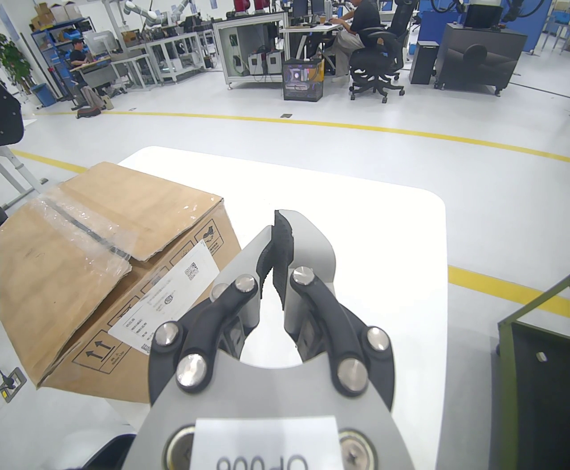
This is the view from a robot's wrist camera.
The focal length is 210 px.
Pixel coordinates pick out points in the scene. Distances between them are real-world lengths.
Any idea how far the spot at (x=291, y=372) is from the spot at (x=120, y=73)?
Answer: About 567.5 cm.
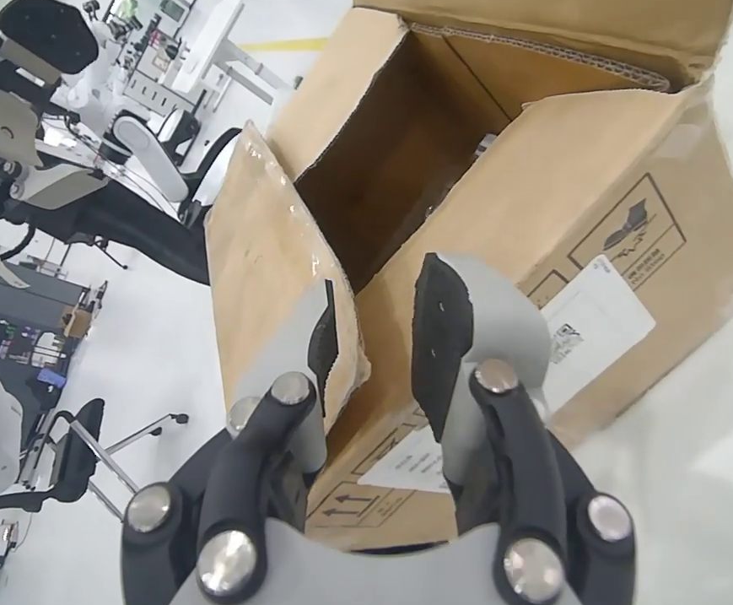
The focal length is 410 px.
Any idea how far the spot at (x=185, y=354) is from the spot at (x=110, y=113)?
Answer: About 130.6 cm.
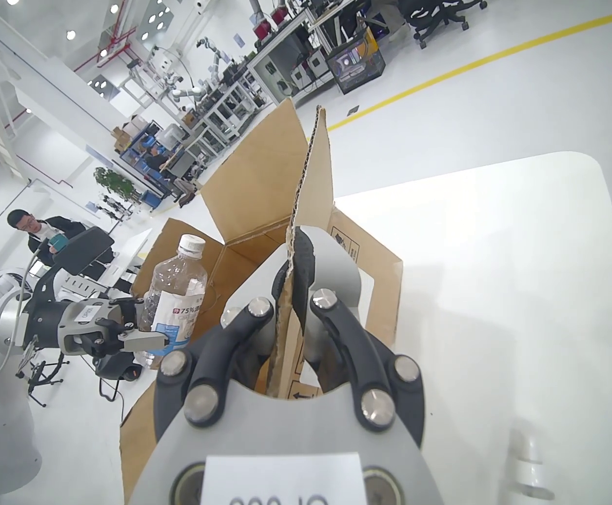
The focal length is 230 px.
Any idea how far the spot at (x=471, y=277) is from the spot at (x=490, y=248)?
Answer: About 5.3 cm.
